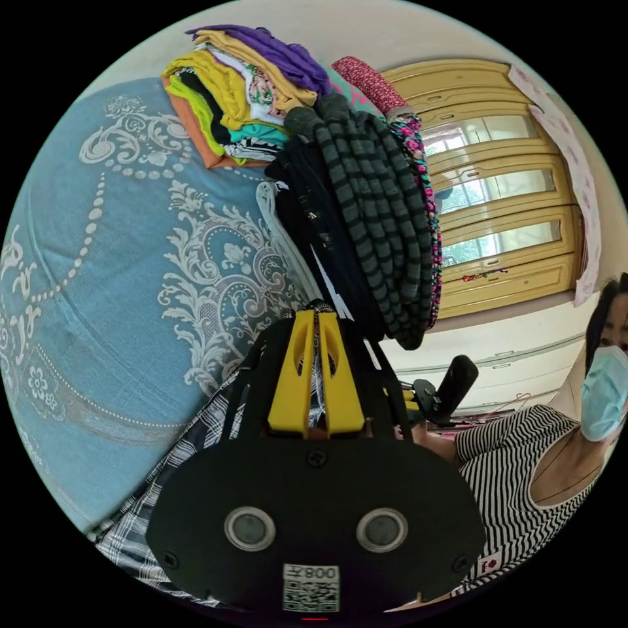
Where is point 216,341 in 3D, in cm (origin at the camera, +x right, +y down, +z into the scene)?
(-12.8, 2.9, 21.6)

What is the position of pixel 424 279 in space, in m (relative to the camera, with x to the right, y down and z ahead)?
(0.152, -0.056, 0.229)

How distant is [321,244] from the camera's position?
274 mm

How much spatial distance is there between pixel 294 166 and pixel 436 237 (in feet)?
0.726

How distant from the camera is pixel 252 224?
290 mm

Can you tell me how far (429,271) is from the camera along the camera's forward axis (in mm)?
218

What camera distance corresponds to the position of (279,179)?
10.24 inches

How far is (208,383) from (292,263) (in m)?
0.236

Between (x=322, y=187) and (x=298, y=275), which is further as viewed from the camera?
(x=298, y=275)

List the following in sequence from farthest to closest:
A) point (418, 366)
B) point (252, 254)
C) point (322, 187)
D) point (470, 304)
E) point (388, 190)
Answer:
point (418, 366) > point (470, 304) > point (252, 254) > point (322, 187) > point (388, 190)

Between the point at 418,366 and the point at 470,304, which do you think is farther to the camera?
the point at 418,366

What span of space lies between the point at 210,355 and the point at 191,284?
0.092 m

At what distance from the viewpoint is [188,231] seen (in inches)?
7.79

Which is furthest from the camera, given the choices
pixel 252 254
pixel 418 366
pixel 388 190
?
pixel 418 366

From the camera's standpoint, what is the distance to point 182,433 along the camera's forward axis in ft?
0.516

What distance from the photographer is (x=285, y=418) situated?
6.3 cm

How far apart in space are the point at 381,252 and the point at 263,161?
0.309 m

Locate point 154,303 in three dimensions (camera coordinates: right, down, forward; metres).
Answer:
(-0.183, -0.018, 0.161)

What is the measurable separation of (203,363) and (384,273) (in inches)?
10.52

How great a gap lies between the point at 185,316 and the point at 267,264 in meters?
0.164

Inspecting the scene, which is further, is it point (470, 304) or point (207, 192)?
point (470, 304)

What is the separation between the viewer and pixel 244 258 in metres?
0.268

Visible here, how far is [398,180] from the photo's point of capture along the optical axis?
0.159 m
